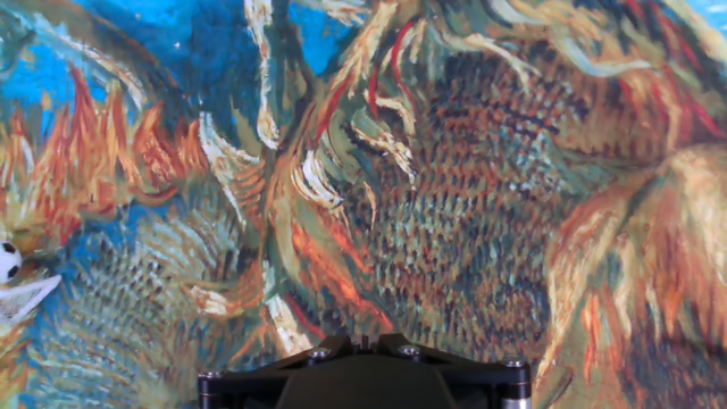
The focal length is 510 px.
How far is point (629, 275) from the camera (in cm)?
37.4
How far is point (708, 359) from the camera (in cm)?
37.7
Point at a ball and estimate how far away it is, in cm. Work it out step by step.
Pixel: (11, 259)
Endpoints: (11, 244), (11, 280)
Apparent span = 280 - 244 = 36 px
Actual span ≈ 2.7 cm
Distance from the camera = focal length · actual span / apparent span = 510 · 2.7 / 36 = 38.2 cm
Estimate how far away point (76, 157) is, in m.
0.387
